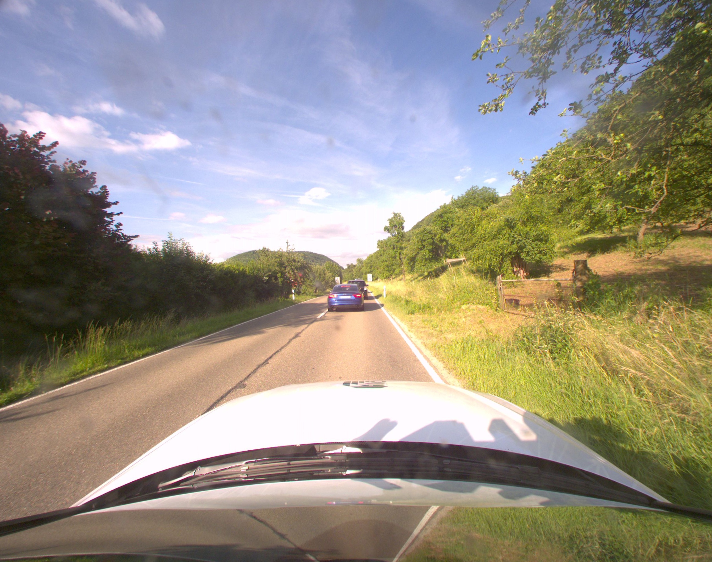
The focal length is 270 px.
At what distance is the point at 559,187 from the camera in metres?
2.84

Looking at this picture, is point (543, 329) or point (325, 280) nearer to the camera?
point (543, 329)

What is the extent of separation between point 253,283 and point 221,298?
4.54 m

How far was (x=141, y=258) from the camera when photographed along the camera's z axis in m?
12.0

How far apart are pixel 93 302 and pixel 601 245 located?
28.5m

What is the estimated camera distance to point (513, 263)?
1693 cm

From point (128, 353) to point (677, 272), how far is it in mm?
18684

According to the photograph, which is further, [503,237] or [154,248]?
[503,237]

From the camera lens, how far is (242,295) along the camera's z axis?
21.6 metres

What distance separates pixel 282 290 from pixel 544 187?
2496cm

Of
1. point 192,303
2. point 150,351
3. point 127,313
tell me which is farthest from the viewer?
point 192,303

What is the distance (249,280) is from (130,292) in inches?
430

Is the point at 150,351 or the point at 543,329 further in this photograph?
the point at 150,351

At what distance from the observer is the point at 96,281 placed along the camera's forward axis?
8.11 meters

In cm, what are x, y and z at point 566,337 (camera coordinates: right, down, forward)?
(331, 92, 429)

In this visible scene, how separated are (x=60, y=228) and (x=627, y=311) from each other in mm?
14254

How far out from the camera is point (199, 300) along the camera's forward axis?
15.2m

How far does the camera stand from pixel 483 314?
936 centimetres

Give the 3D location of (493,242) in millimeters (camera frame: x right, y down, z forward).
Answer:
(7384, -2013, 14849)

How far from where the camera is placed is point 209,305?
56.2 feet

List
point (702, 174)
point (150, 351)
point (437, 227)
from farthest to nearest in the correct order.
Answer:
point (437, 227), point (150, 351), point (702, 174)

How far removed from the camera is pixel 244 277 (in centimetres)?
2186

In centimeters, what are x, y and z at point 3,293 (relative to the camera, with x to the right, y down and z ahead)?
(-813, 31, 606)
